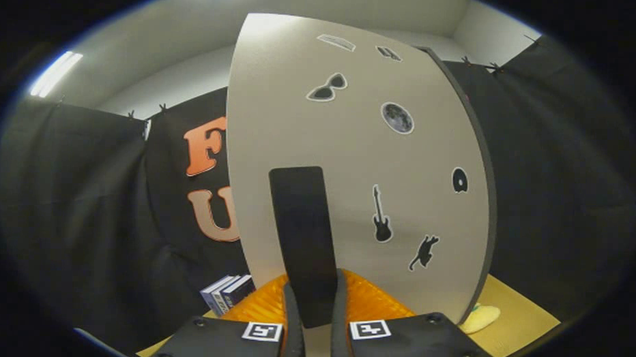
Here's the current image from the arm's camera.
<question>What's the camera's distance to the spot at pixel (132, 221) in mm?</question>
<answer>Roughly 804 millimeters.</answer>
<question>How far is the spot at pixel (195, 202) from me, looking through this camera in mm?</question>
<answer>It's 922 millimeters away.</answer>
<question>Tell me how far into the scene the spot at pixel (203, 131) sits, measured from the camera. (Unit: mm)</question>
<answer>Somewhere near 1001 millimeters.</answer>
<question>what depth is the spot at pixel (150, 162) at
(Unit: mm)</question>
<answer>980 millimeters.</answer>
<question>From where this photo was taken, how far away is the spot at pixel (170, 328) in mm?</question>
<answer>692 millimeters from the camera.</answer>
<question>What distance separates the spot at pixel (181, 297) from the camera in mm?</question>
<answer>810 millimeters.</answer>
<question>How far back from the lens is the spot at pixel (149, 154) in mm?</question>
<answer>994 millimeters or so.</answer>
